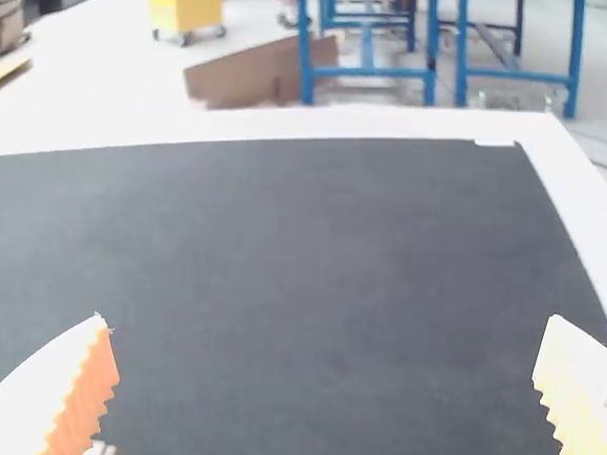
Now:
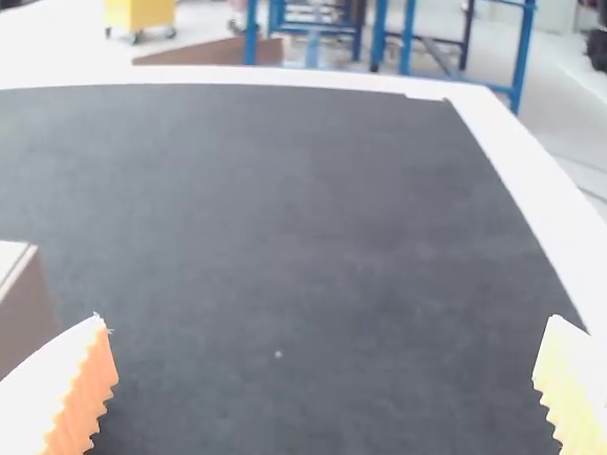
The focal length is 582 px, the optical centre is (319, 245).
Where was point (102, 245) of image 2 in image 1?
[175, 382]
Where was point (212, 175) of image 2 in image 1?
[282, 278]
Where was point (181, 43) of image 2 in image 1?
[233, 46]
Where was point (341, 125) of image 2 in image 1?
[411, 193]
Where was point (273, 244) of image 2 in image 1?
[352, 374]
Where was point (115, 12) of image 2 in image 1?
[161, 14]
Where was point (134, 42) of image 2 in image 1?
[184, 44]
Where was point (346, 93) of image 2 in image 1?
[413, 144]
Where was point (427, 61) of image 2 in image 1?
[482, 47]
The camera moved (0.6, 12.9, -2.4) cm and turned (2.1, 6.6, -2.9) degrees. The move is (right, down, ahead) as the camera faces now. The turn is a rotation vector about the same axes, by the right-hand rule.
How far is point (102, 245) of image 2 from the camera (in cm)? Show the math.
Match in image 1: (175, 382)
Lens distortion: too large to triangulate
Estimated depth: about 48.3 cm
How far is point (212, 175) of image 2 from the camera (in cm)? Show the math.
Match in image 1: (282, 278)
Lens distortion: small
With the camera's turn undone = (282, 278) rotated by (-2.1, -6.6, 2.9) degrees = (212, 296)
Shift in y = 296 - 175 = 121 px
Pixels from centre = 296 - 245 = 51 px
Depth = (focal length * move down - pixels from centre * move ahead) / shift = (582 * 12.9 - 51 * (-2.4)) / 121 = (7507.8 - (-122.4)) / 121 = 7630.2 / 121 = 63.1 cm
